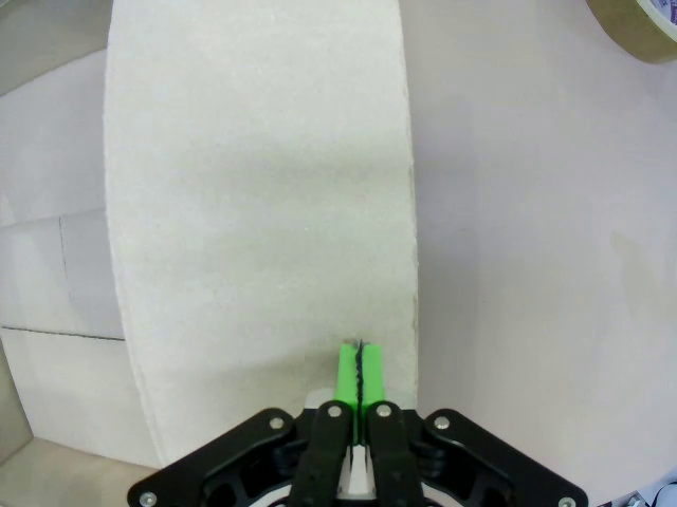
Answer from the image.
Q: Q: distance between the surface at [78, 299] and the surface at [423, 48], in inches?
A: 12.0 inches.
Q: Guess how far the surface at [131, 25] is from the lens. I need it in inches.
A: 4.6 inches.
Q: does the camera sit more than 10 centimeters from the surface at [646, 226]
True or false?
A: True.
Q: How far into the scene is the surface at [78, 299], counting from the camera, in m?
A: 0.244 meters.
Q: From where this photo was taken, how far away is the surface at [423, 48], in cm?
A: 20.8 centimeters.
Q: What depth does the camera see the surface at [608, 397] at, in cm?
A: 24.4 centimeters.
